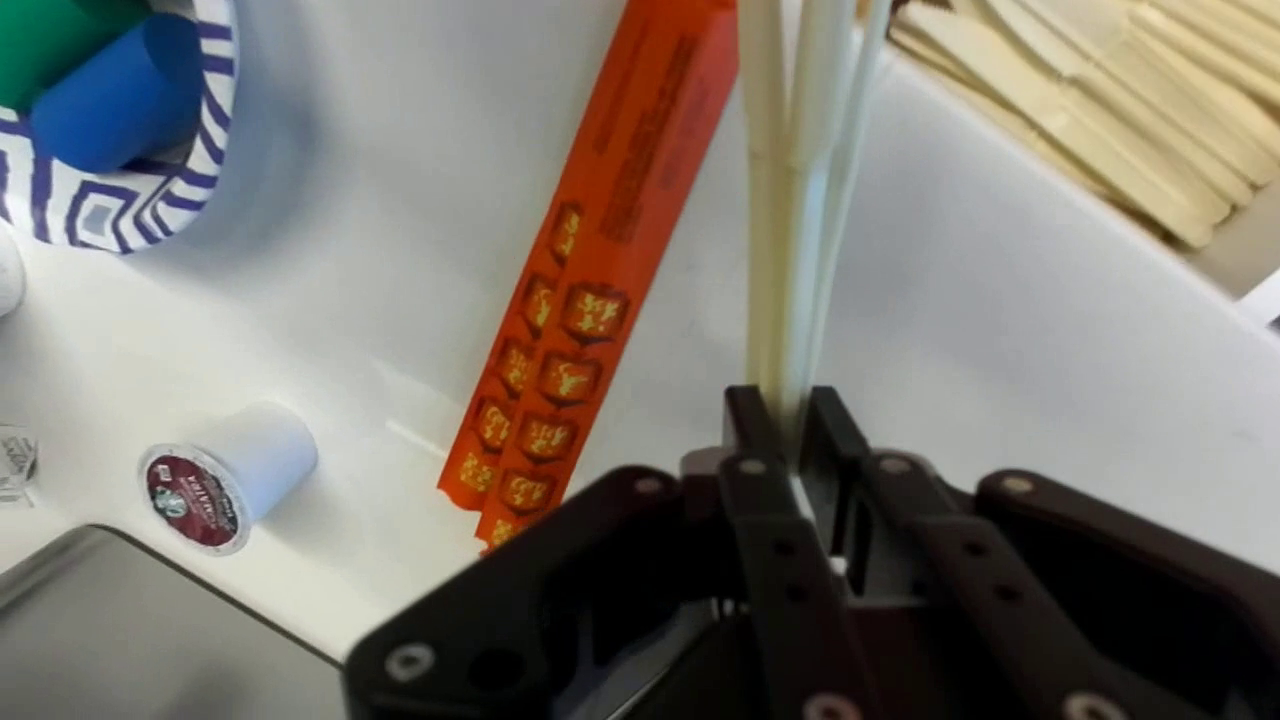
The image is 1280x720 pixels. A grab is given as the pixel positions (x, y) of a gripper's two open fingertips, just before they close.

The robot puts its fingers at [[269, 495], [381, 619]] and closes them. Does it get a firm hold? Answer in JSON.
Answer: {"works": false, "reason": "finger_hits_object"}

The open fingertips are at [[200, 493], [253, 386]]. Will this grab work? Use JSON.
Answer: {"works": true}

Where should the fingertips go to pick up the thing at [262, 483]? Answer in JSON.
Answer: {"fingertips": [[186, 393], [307, 527]]}

